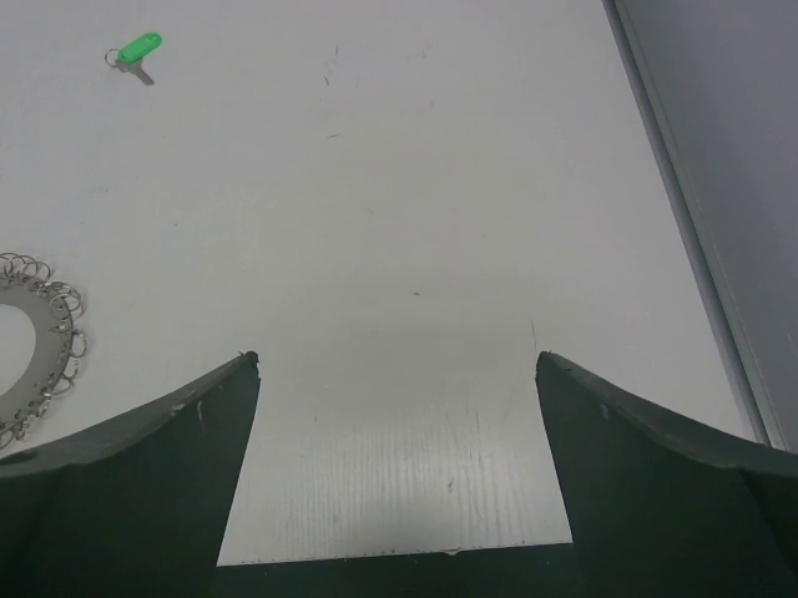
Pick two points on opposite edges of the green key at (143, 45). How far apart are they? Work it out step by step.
Physical span ≈ 4.8 cm
Edge pixels: (118, 61), (160, 36)
Span in the image = √((160 − 118)² + (61 − 36)²) = 49 px
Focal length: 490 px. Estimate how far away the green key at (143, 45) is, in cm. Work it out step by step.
Distance from the camera = focal length × physical span ÷ span in the image = 490 × 4.8 ÷ 49 = 48.0 cm
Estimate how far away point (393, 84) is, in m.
0.458
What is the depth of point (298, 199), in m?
0.410
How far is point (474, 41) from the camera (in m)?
0.479
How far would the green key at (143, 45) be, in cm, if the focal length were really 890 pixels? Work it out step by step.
Distance from the camera = focal length × physical span ÷ span in the image = 890 × 4.8 ÷ 49 = 87.2 cm
